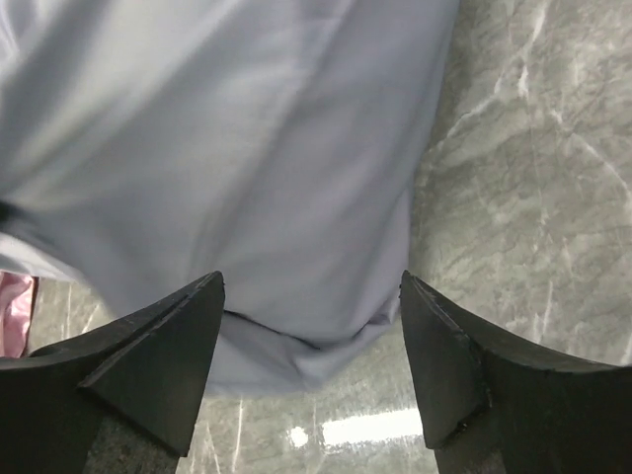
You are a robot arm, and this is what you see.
> Of pixel [443, 181] and pixel [366, 122], which sits deeper in the scene?
[a] pixel [366, 122] [b] pixel [443, 181]
[b]
> Can you tell how far pixel [445, 213] is from the camera?
[a] 17 centimetres [b] 28 centimetres
[b]
> Please report the distance between the lens and pixel [478, 156].
[a] 27 centimetres [b] 41 centimetres
[a]
> Need depth of pixel [91, 389] from the camera.
[a] 7 centimetres [b] 3 centimetres [c] 14 centimetres [d] 2 centimetres
[a]
> Which one is farther, camera-wise: pixel [542, 44] or pixel [285, 433]?
[a] pixel [542, 44] [b] pixel [285, 433]
[b]
